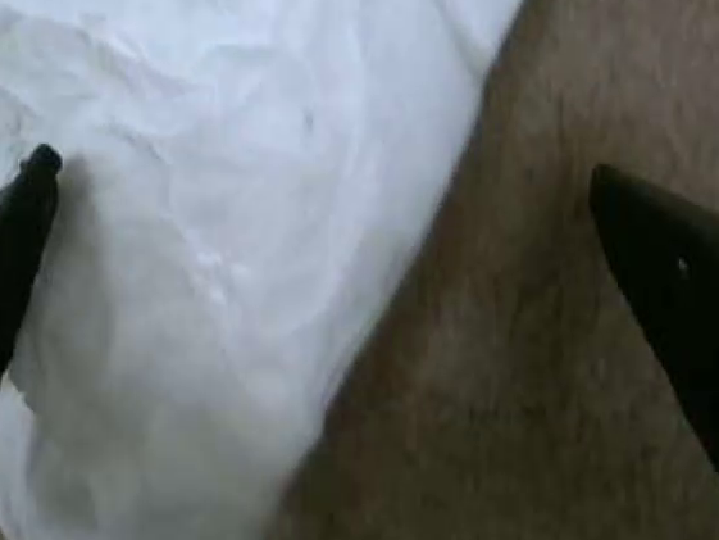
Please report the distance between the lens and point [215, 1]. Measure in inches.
Its depth is about 5.0 inches.
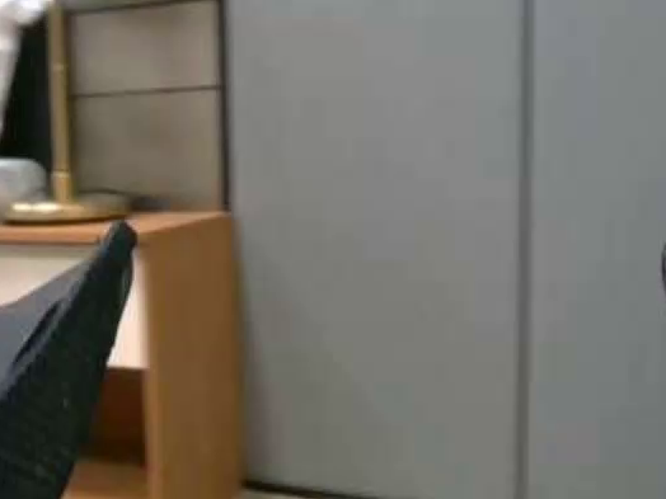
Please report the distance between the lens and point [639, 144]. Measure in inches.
Its depth is about 36.9 inches.
